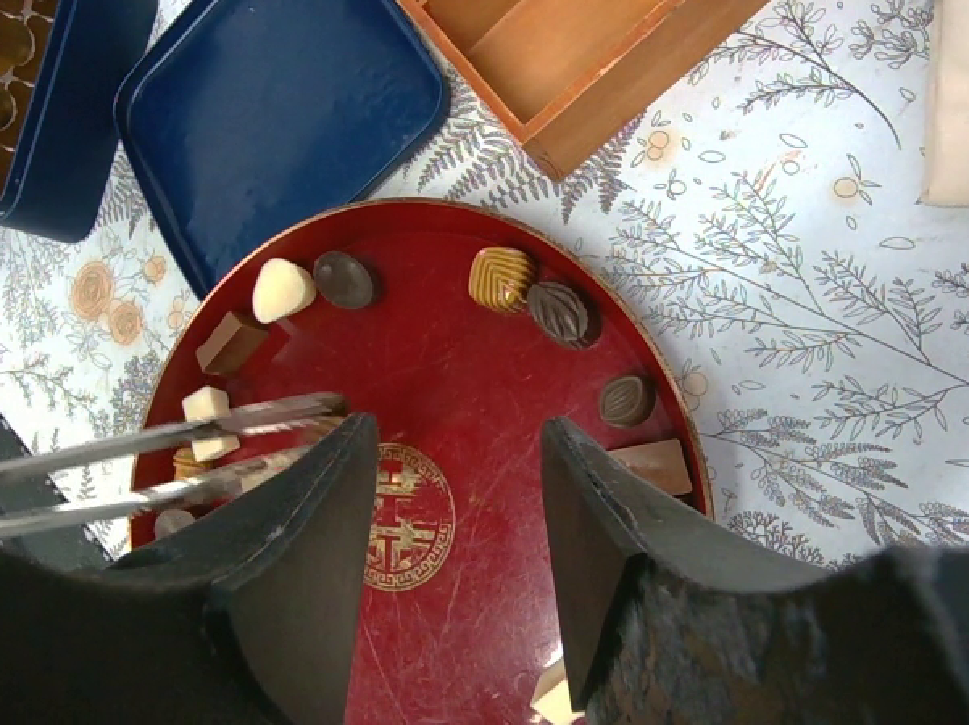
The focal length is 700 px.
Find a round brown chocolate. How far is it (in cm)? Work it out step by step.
Location: (342, 277)
Opposite edges: (319, 257), (367, 305)
Apparent size = √((367 − 319)² + (305 − 257)²) = 68 px
Actual size ≈ 3.5 cm
Distance from the camera = focal length × actual size ÷ apparent size = 700 × 3.5 ÷ 68 = 36.0 cm
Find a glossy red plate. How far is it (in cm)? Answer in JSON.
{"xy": [452, 369], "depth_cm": 33.2}
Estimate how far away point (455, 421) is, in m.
0.328
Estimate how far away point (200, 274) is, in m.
0.408
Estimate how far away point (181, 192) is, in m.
0.427
